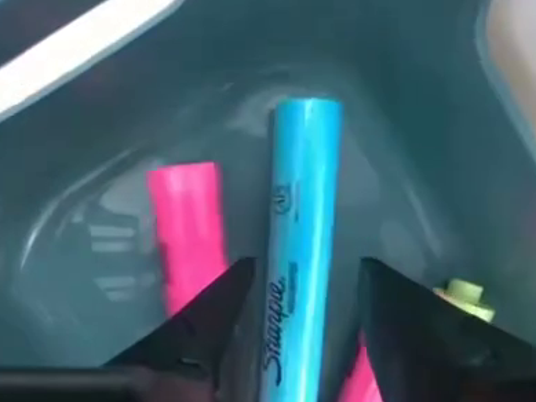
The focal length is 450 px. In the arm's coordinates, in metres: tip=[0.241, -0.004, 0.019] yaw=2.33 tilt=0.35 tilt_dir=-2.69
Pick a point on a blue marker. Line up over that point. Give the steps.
Blue marker: pixel (295, 267)
Where the gripper would land: (298, 268)
Offset right in the picture ~ -0.001 m
Offset up in the picture ~ 0.001 m
Picture right, in the arm's axes = (cos(yaw), sin(yaw)) = (cos(2.33), sin(2.33)) = (-0.688, 0.725)
Picture up, in the arm's axes = (-sin(yaw), cos(yaw)) = (-0.725, -0.688)
Move = offset right * picture right + offset up * picture up = -0.001 * (-0.688, 0.725) + 0.001 * (-0.725, -0.688) = (0.000, -0.001) m
Target = tip + move = (0.241, -0.004) + (0.000, -0.001) = (0.241, -0.005) m
Distance to move = sqrt(0.000**2 + (-0.001)**2) = 0.001 m
Lined up already (within 0.02 m)? 0.001 < 0.02, so yes
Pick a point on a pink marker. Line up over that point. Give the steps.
Pink marker: pixel (188, 231)
Where the gripper would land: (298, 268)
Offset right in the picture ~ -0.031 m
Offset up in the picture ~ 0.010 m
Picture right, in the arm's axes = (cos(yaw), sin(yaw)) = (cos(2.33), sin(2.33)) = (-0.688, 0.725)
Picture up, in the arm's axes = (-sin(yaw), cos(yaw)) = (-0.725, -0.688)
Move = offset right * picture right + offset up * picture up = -0.031 * (-0.688, 0.725) + 0.010 * (-0.725, -0.688) = (0.014, -0.029) m
Target = tip + move = (0.241, -0.004) + (0.014, -0.029) = (0.255, -0.033) m
Distance to move = sqrt(0.014**2 + (-0.029)**2) = 0.032 m
Lined up already (within 0.02 m)? 0.032 >= 0.02, so no
